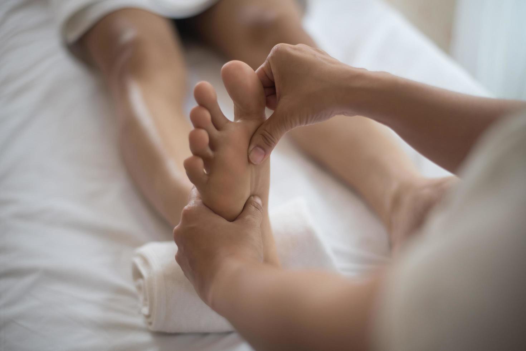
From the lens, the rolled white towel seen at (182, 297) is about 85 cm away.
